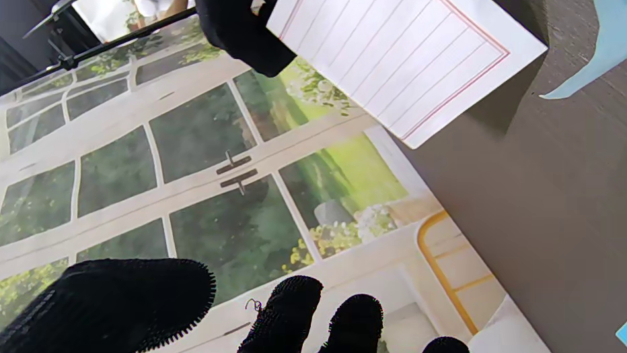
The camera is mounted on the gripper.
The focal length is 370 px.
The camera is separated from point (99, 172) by 75 cm.
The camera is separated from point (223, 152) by 71 cm.
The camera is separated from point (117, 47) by 104 cm.
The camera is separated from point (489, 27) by 29 cm.
